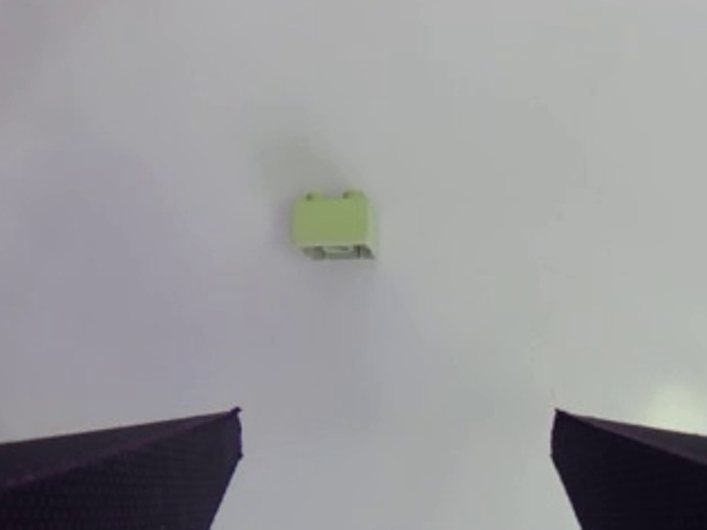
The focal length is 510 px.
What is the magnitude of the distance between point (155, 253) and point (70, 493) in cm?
21.0

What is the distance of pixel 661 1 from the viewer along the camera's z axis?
9.03 inches

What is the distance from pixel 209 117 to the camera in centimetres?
25.9

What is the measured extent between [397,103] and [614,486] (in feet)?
0.672

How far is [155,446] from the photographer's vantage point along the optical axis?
75 millimetres

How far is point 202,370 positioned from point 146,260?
65 mm

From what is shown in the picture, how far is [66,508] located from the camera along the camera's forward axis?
0.169 ft

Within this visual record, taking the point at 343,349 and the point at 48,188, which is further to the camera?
the point at 48,188

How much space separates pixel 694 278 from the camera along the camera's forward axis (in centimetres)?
20.1

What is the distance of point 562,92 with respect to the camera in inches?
9.00

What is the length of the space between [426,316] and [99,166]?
20.4 centimetres

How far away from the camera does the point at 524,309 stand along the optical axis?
0.213 metres

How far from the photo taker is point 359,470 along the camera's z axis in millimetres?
213

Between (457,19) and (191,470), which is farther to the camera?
(457,19)

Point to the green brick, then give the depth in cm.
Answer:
[334, 222], 20.0 cm

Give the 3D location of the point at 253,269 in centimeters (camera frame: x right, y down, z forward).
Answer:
(-4.7, 0.2, 23.8)

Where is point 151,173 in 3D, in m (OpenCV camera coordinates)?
(-0.111, -0.050, 0.260)
